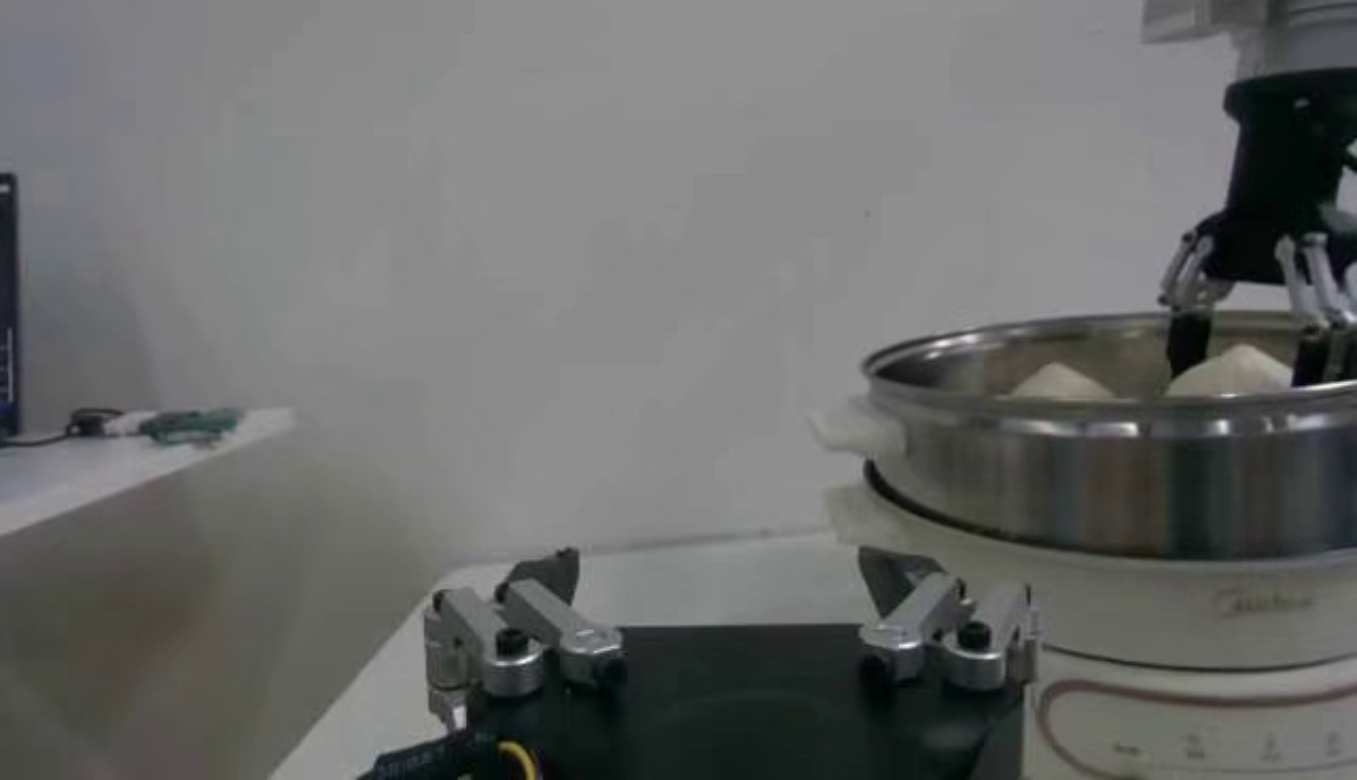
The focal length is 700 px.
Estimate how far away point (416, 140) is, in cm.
70.4
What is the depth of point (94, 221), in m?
0.736
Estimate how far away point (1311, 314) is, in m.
0.371
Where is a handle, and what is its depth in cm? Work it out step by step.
Location: (855, 429)
Edges: (813, 428), (902, 428)
Apparent size = 902 - 813 = 89 px
Actual size ~ 5.3 cm
Depth = focal length * actual size / apparent size = 700 * 5.3 / 89 = 41.7 cm
